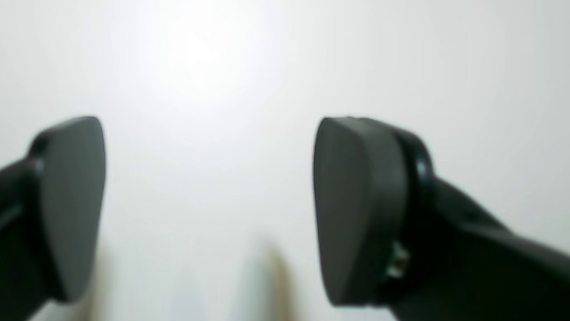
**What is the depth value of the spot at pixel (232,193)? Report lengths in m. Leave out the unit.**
0.166

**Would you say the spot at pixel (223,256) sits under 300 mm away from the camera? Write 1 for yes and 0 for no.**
1

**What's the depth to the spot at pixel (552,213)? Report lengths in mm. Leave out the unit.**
192

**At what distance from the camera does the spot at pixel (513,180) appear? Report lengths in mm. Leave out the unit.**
191

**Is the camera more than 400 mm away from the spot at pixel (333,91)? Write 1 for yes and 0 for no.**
0

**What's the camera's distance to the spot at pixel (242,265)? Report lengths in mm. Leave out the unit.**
161

